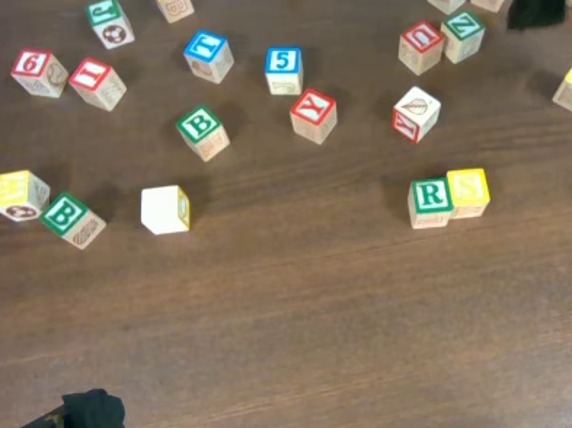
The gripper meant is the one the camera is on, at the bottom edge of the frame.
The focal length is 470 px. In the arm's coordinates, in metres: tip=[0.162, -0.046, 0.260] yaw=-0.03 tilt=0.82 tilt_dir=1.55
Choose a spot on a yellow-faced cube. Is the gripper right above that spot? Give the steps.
Yellow-faced cube: pixel (21, 192)
Going straight down, the gripper lands at: (359, 421)
Gap right in the image ≈ -0.278 m
Gap up in the image ≈ 0.174 m
Image right, in the arm's axes = (cos(yaw), sin(yaw)) = (cos(-0.03), sin(-0.03)) = (1.000, -0.030)
Image up, in the arm's axes = (-sin(yaw), cos(yaw)) = (0.030, 1.000)
Move = gap right · image right + gap up · image up = -0.278 · (1.000, -0.030) + 0.174 · (0.030, 1.000) = (-0.273, 0.182) m
Target = tip + move = (0.162, -0.046) + (-0.273, 0.182) = (-0.111, 0.136) m
Length of the move = √((-0.273)² + 0.182²) = 0.328 m
Lined up (within 0.02 m)? 0.328 ≥ 0.02, so no
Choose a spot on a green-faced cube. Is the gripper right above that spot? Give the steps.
Green-faced cube: pixel (201, 128)
Going straight down, the gripper lands at: (359, 421)
Gap right in the image ≈ -0.135 m
Gap up in the image ≈ 0.234 m
Image right, in the arm's axes = (cos(yaw), sin(yaw)) = (cos(-0.03), sin(-0.03)) = (1.000, -0.030)
Image up, in the arm's axes = (-sin(yaw), cos(yaw)) = (0.030, 1.000)
Move = gap right · image right + gap up · image up = -0.135 · (1.000, -0.030) + 0.234 · (0.030, 1.000) = (-0.128, 0.238) m
Target = tip + move = (0.162, -0.046) + (-0.128, 0.238) = (0.034, 0.192) m
Length of the move = √((-0.128)² + 0.238²) = 0.270 m
Lined up (within 0.02 m)? 0.270 ≥ 0.02, so no
